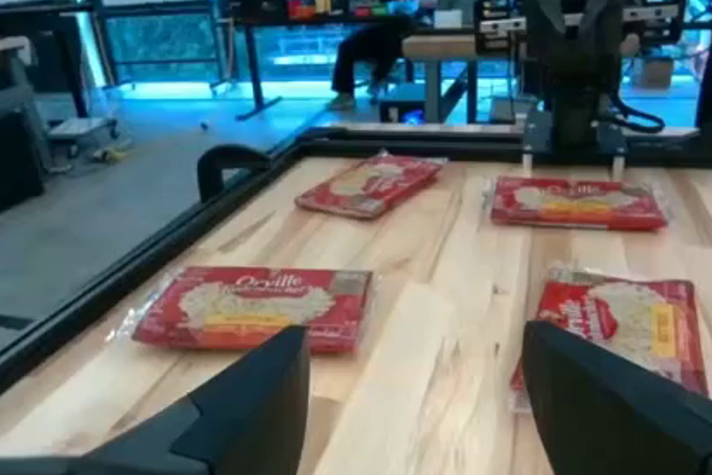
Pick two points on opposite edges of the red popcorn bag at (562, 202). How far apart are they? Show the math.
Physical span ~ 16.2 cm
Edges: (493, 198), (661, 208)
Apparent span = sqrt((661 - 493)**2 + (208 - 198)**2) = 168 px
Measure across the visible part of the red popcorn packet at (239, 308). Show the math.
Physical span ~ 16.5 cm
Edges: (149, 305), (363, 313)
Apparent span = sqrt((363 - 149)**2 + (313 - 305)**2) = 214 px
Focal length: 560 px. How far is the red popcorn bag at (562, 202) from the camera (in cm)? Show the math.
Distance from the camera = focal length * physical span / apparent span = 560 * 16.2 / 168 = 54.0 cm
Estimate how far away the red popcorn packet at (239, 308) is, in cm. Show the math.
Distance from the camera = focal length * physical span / apparent span = 560 * 16.5 / 214 = 43.2 cm
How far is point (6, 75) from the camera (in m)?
3.45
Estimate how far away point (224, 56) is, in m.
4.56
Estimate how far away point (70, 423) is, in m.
0.34
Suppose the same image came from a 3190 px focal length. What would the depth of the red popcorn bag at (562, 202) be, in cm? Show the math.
Distance from the camera = focal length * physical span / apparent span = 3190 * 16.2 / 168 = 307.6 cm
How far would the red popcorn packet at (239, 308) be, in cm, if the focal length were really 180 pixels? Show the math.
Distance from the camera = focal length * physical span / apparent span = 180 * 16.5 / 214 = 13.9 cm
